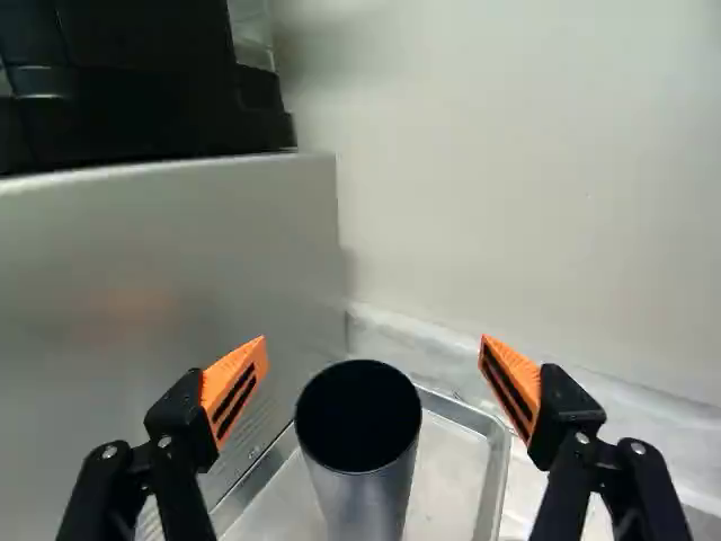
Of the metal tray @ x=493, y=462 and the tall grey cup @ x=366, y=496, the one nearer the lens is the tall grey cup.
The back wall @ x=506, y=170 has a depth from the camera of 27.5 cm.
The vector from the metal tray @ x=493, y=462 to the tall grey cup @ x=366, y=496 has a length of 20.9 cm.
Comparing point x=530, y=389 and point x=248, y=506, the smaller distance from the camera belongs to point x=530, y=389.
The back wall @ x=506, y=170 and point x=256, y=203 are 24.4 cm apart.
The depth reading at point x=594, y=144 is 23.4 cm.
